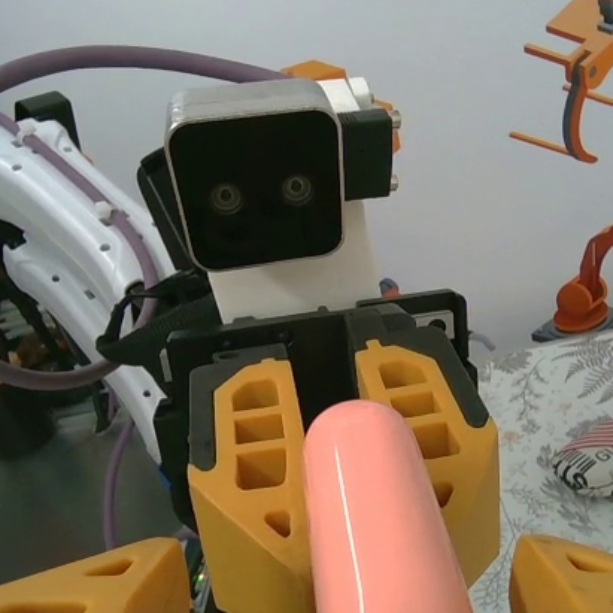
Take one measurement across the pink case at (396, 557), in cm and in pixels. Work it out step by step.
Real size ≈ 2.2 cm
Endpoints: (312, 566), (454, 551)
Apparent size = √((454 - 312)² + (566 - 551)²) = 143 px
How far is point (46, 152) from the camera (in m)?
0.38
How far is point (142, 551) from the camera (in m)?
0.09
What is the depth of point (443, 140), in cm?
63.9
